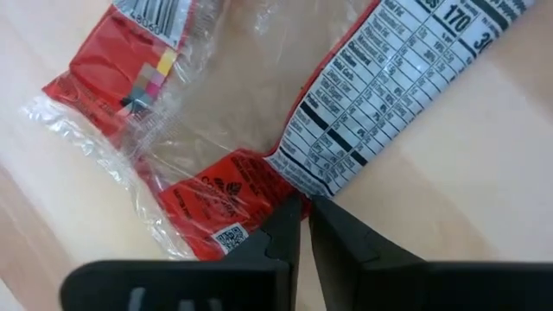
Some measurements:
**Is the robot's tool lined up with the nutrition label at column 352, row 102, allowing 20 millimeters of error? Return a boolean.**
false

